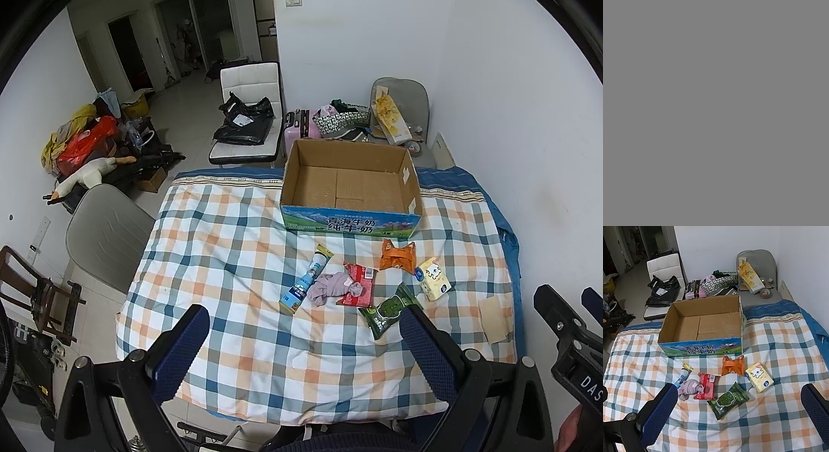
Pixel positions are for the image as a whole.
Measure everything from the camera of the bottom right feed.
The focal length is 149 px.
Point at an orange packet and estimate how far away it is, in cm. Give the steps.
Position in the image: (732, 365)
Opposite edges: (722, 365), (744, 365)
Span in pixels = 744 − 722 = 22 px
Physical span ≈ 8.3 cm
Distance = focal length × physical span / span in pixels = 149 × 8.3 / 22 = 56.2 cm
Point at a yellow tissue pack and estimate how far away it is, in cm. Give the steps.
Position in the image: (759, 377)
Opposite edges: (751, 366), (767, 388)
Span in pixels = √((767 − 751)² + (388 − 366)²) = 27 px
Physical span ≈ 9.8 cm
Distance = focal length × physical span / span in pixels = 149 × 9.8 / 27 = 54.1 cm
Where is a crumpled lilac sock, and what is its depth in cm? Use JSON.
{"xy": [689, 388], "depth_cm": 48.0}
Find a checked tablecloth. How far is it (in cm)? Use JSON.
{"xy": [779, 352], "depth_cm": 59.4}
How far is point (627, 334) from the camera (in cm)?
71.0
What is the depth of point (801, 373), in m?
0.544
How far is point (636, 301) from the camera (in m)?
2.371
